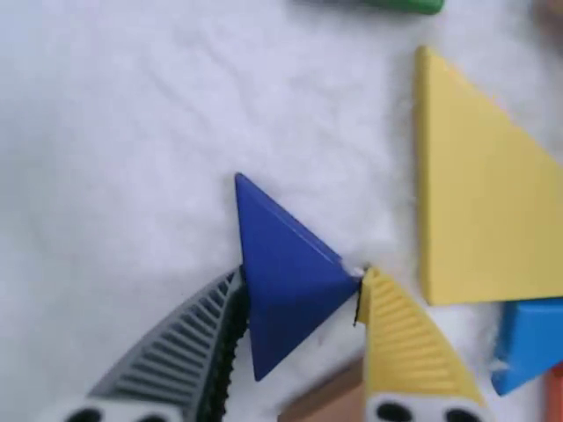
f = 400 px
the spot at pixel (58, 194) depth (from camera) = 5 inches
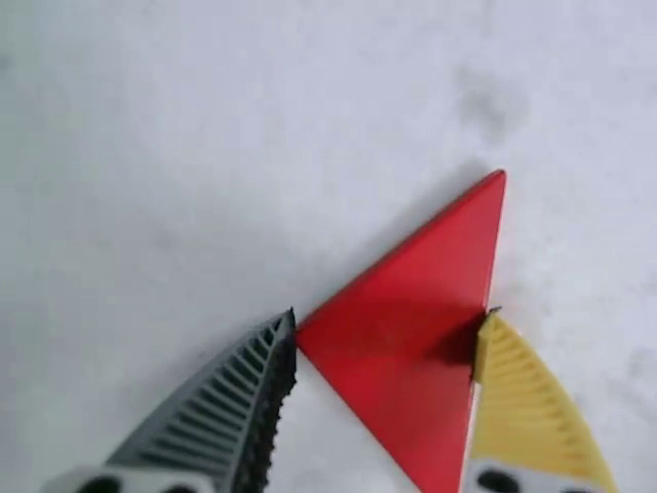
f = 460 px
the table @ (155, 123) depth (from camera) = 5 inches
